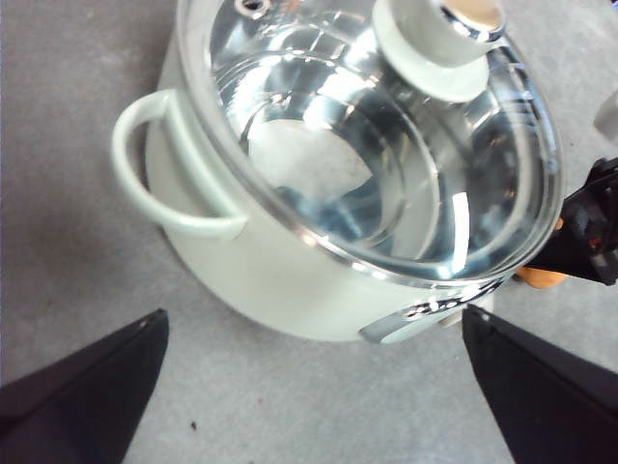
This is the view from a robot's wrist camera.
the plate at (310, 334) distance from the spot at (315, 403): not in view
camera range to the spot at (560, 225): 33.4 cm
